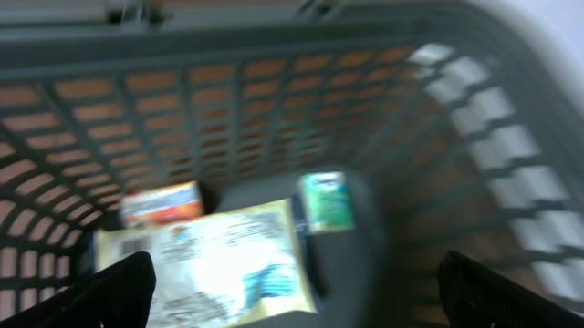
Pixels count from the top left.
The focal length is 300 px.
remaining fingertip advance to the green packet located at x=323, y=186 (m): 0.256
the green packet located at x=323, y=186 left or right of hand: right
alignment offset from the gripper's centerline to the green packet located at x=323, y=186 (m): 0.037 right and 0.118 down
